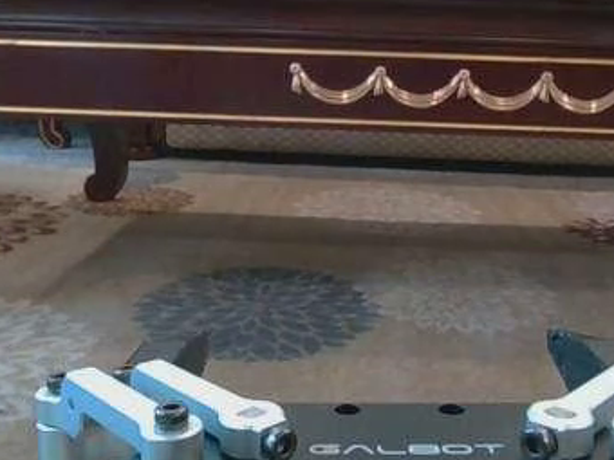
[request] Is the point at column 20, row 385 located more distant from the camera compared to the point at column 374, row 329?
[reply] Nope.
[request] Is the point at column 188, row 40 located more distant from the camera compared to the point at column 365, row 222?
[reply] Nope.
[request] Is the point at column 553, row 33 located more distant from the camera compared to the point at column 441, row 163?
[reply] Nope.
